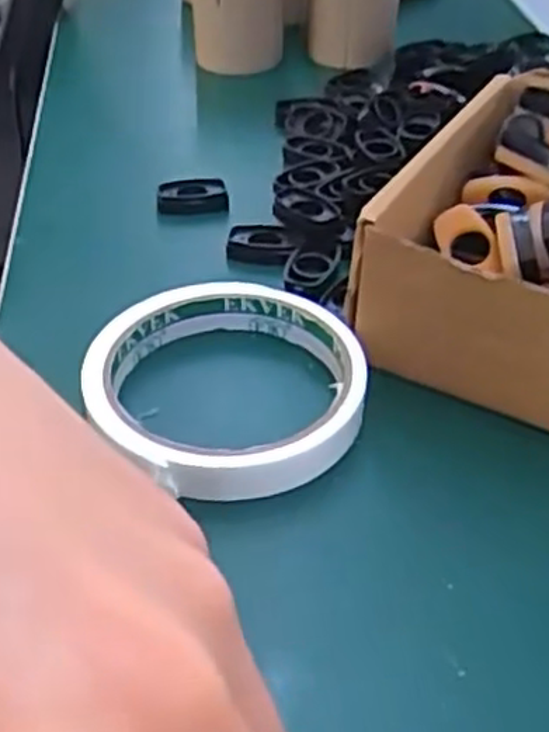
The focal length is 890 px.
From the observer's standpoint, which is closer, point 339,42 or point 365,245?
point 365,245

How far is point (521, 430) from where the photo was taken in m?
0.291

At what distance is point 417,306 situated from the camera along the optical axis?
11.34 inches

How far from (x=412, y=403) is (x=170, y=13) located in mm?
411

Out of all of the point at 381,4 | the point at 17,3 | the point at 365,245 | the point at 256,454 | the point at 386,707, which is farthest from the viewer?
the point at 17,3

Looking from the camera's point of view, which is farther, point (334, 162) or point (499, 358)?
point (334, 162)

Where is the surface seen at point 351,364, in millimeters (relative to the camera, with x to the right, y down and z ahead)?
(25, 0, 295)

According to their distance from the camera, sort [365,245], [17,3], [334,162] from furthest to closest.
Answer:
1. [17,3]
2. [334,162]
3. [365,245]

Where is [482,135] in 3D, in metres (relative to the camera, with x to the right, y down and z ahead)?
(0.079, -0.088, 0.346)

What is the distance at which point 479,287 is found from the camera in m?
0.266

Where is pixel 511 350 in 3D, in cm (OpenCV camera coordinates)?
(7.2, -0.5, 27.4)

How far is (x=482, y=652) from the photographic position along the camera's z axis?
231 millimetres

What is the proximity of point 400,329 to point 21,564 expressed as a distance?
0.211m

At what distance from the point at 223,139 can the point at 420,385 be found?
0.266 metres

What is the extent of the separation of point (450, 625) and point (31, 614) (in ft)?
0.523

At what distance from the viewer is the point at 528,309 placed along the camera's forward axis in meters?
0.262

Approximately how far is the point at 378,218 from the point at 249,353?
0.242ft

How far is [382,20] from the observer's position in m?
0.512

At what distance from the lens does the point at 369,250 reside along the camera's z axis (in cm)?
28.7

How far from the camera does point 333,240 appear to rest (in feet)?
1.174

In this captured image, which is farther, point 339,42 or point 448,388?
point 339,42

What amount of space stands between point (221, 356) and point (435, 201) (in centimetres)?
9.6

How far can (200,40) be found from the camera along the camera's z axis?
1.668ft
